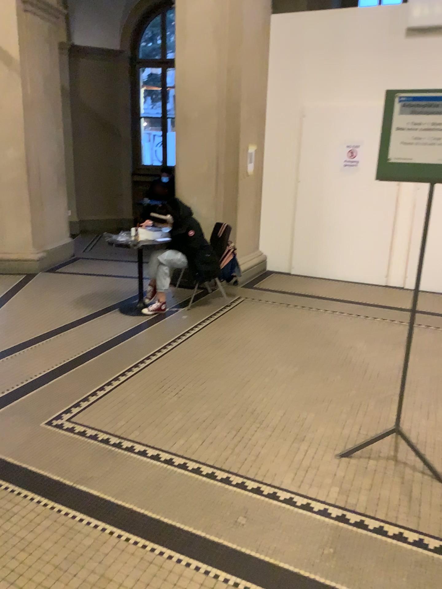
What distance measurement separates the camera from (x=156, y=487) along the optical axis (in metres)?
2.29

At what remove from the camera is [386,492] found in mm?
2287

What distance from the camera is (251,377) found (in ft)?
11.3

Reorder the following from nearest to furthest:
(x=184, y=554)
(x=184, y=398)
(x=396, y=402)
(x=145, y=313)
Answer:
(x=184, y=554) → (x=396, y=402) → (x=184, y=398) → (x=145, y=313)

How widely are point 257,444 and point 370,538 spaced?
2.57ft

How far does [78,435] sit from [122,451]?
299 mm

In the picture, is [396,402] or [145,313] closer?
[396,402]

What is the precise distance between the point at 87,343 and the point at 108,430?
1.33m

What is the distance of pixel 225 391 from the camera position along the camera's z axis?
10.6 ft

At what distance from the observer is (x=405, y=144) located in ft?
7.31

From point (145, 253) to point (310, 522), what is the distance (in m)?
3.08

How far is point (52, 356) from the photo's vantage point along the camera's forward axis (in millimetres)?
3660

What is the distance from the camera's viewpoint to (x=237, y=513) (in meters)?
2.14

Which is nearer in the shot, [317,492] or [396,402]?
[317,492]

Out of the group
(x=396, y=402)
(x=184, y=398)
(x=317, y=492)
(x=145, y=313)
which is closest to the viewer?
(x=317, y=492)

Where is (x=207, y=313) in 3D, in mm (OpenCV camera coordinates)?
(-124, 238, 4680)

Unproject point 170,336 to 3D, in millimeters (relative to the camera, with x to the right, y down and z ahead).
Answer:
(-419, 404, 4117)

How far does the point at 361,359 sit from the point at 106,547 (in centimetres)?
246

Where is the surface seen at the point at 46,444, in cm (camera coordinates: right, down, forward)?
(-93, 83, 260)

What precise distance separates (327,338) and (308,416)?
134 centimetres

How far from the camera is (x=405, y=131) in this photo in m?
2.22

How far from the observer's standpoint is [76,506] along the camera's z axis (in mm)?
2150

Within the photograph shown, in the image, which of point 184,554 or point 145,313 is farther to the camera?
point 145,313
